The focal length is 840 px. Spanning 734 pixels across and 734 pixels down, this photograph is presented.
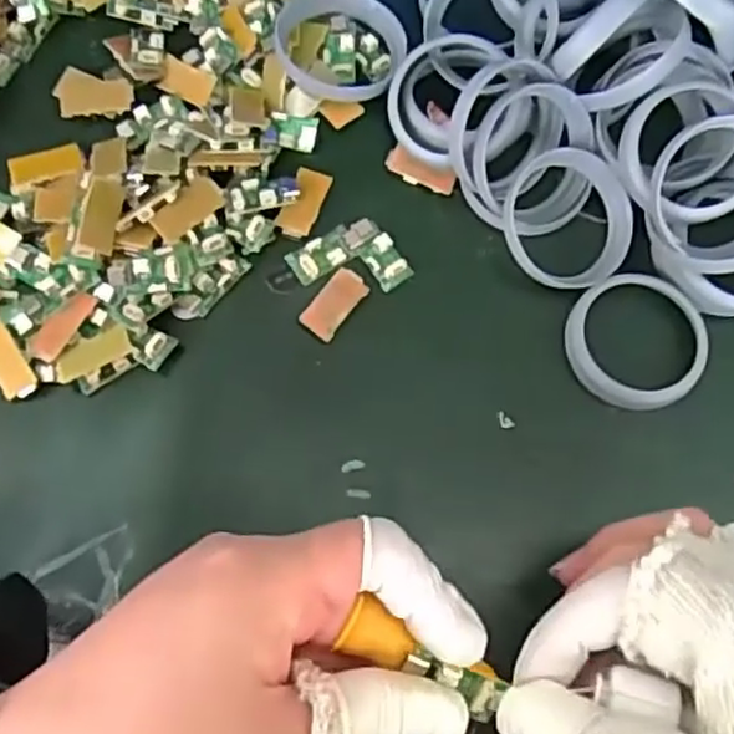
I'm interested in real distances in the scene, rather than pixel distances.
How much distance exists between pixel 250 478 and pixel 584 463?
0.448ft

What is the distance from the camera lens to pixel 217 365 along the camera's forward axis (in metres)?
0.345

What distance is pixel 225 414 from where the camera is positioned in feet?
1.112

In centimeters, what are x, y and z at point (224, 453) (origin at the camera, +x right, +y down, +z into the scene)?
(-5.7, 3.5, 33.5)

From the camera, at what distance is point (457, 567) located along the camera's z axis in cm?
33.3

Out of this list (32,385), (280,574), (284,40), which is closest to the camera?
(280,574)

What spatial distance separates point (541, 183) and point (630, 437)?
0.123 metres

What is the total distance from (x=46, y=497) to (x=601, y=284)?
245 mm

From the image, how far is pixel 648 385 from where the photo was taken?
13.73 inches

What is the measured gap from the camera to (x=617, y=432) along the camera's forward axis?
350mm

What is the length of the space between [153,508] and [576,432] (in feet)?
0.572

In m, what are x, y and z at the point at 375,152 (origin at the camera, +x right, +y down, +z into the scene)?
(0.004, -0.097, 0.377)

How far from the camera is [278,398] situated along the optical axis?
1.124 feet

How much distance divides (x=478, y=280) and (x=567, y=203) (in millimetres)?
55

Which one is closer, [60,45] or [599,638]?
[599,638]

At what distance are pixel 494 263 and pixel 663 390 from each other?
0.090 metres

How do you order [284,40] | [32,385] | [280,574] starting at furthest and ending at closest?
[284,40] → [32,385] → [280,574]

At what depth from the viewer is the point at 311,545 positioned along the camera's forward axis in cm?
22.8

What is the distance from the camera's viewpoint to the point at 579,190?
374mm

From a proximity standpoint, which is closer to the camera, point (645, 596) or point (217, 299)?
point (645, 596)

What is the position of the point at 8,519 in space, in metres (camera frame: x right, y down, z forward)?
(-0.139, 0.059, 0.326)

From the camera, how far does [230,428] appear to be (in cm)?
33.8

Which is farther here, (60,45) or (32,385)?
(60,45)
